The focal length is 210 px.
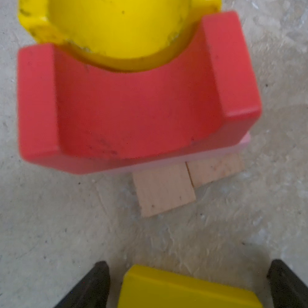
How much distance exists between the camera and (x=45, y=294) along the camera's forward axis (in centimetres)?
10.7

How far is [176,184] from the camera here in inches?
3.61

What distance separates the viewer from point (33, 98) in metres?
0.06

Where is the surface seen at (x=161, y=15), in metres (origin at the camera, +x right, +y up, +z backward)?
(0.003, 0.045, -0.073)

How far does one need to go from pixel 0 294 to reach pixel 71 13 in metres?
0.12

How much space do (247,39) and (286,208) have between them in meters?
0.09

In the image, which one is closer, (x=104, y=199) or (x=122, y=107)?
(x=122, y=107)

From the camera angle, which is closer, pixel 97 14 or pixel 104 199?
pixel 97 14

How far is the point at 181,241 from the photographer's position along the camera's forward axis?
100mm

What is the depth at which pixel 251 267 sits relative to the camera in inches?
3.63

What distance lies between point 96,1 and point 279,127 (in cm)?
9.8

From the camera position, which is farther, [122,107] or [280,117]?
[280,117]

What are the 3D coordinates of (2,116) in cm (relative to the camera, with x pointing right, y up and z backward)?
(-8.2, 1.9, -13.1)

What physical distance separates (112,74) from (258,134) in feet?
0.25

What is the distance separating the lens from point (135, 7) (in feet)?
0.26

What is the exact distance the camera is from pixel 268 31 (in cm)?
11.4

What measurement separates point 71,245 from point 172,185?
0.192 ft

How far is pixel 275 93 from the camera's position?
10.6 cm

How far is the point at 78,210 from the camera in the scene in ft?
0.37

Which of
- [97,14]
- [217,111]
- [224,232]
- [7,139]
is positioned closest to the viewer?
[217,111]

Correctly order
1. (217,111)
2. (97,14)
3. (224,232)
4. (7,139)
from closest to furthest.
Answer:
(217,111), (97,14), (224,232), (7,139)

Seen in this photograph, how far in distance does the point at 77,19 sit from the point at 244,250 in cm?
11.1

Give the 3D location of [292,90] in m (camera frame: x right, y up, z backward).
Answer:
(0.078, 0.034, -0.105)
